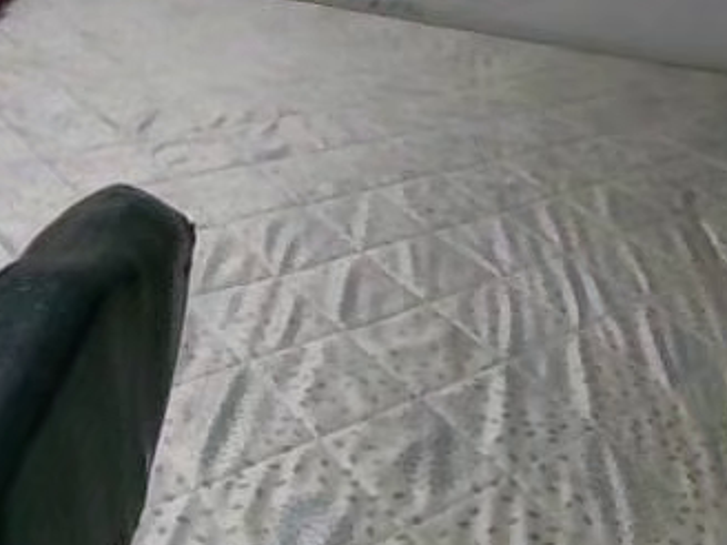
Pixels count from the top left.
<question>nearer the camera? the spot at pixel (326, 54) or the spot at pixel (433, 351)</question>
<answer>spot at pixel (433, 351)</answer>
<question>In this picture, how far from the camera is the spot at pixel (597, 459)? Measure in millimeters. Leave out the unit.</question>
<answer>703</answer>
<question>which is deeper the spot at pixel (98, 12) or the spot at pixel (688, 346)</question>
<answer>spot at pixel (98, 12)</answer>
